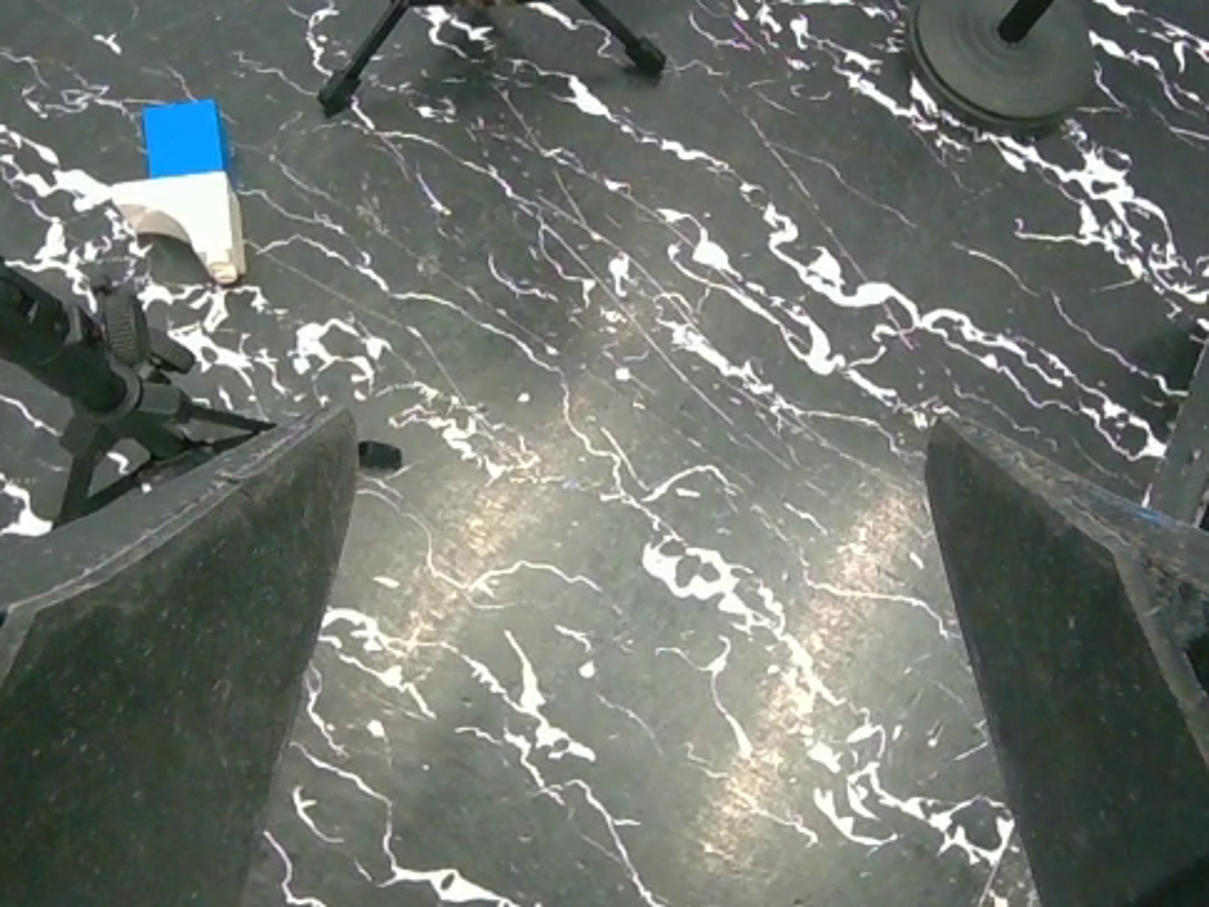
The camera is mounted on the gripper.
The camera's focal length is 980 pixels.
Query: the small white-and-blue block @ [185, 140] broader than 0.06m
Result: no
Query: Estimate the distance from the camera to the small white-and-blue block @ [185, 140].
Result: 0.449m
